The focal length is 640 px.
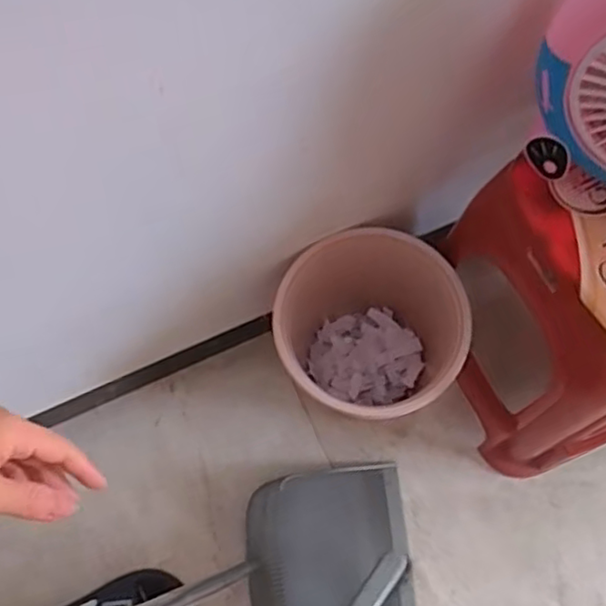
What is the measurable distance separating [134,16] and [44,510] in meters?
0.32

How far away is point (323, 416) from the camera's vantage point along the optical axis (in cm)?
102.2

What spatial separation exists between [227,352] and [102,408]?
22.4cm

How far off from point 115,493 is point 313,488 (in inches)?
12.47

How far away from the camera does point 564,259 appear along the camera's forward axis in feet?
2.08

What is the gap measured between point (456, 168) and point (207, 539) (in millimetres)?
669

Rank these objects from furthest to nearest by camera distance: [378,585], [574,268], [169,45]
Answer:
[378,585] > [574,268] > [169,45]

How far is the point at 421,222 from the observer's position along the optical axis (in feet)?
3.04

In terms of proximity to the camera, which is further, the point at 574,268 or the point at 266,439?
the point at 266,439

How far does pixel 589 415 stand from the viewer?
2.421 ft

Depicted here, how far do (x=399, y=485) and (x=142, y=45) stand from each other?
2.511ft

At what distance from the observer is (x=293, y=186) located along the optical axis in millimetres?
724

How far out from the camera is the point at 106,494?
102.1 cm

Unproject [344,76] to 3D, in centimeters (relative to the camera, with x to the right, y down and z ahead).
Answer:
(3.9, -21.0, 59.6)

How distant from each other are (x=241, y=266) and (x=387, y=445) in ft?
1.31

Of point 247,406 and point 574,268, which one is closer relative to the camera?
point 574,268

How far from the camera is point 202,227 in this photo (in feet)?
2.34

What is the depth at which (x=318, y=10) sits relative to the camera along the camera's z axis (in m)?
0.50

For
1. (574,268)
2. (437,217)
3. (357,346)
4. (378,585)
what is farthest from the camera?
(357,346)

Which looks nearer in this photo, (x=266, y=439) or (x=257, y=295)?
(x=257, y=295)

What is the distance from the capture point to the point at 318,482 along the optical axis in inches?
40.49

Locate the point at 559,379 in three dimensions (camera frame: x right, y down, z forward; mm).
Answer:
(297, 89, 743)

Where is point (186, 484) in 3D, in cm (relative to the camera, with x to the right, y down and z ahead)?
(-18.8, 29.2, 103.1)
